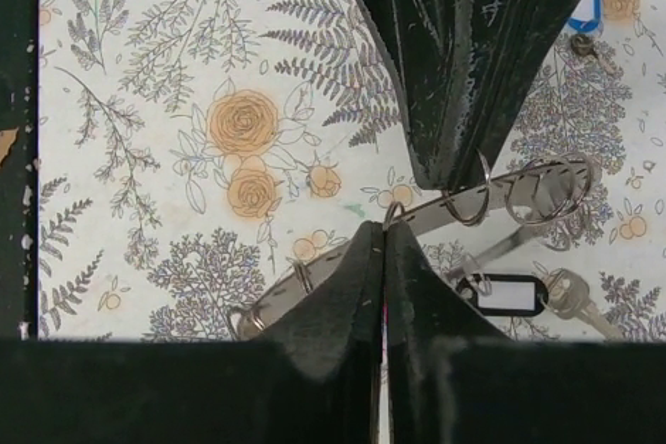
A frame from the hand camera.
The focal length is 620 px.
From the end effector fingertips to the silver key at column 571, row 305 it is two hundred twelve millimetres.
